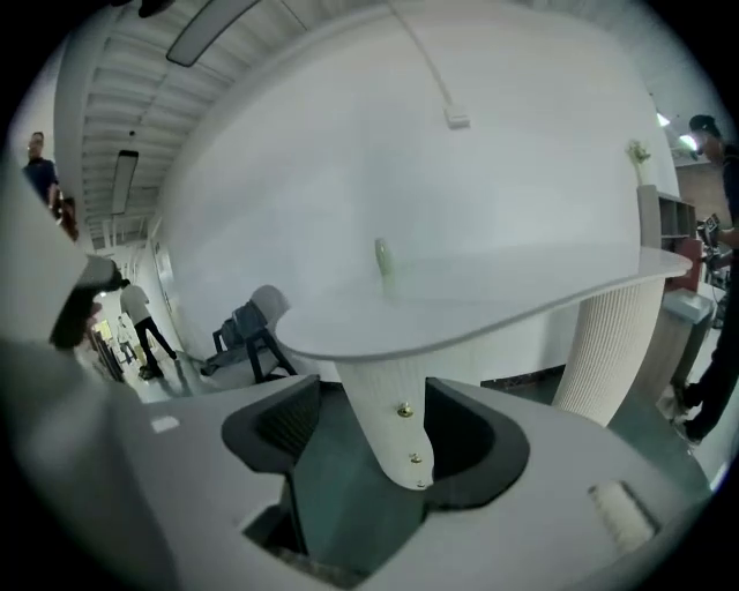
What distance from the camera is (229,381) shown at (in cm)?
62.7

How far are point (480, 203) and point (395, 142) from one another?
439 mm

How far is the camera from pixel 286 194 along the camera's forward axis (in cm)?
78.6

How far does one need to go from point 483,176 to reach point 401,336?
2.508 feet

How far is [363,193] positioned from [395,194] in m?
0.142

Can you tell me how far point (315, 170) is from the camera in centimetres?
71.6

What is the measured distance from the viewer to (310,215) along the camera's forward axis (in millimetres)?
789

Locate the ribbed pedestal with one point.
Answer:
(387, 405)

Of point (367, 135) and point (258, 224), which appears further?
point (258, 224)

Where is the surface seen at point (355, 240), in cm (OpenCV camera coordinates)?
(-7.6, -22.6, 77.1)

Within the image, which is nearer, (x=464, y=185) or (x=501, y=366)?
(x=464, y=185)

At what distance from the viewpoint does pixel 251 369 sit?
70.9 cm

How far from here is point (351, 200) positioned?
0.722m

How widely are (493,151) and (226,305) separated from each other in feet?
6.304

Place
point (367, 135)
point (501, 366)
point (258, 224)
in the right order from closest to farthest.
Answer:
1. point (367, 135)
2. point (501, 366)
3. point (258, 224)

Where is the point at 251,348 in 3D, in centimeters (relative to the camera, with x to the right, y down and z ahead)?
(-51.5, 24.7, 63.4)

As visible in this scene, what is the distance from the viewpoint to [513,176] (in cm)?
51.9

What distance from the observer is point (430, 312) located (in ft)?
0.716
